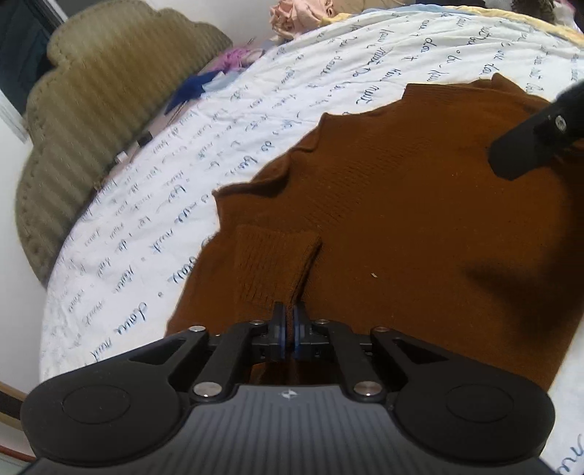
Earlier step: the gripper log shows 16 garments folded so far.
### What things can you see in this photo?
There is a brown cloth garment, a white patterned bed sheet, a tan headboard, some bunched-up fabrics and black gripper parts.

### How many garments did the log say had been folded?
16 garments

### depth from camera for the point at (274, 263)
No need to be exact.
19 cm

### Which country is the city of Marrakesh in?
Morocco

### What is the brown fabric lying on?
It is lying on a bed covered with a white sheet that has small dark writing-like marks.

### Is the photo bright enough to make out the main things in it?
Yes, the scene is lit well enough to see the main things clearly.

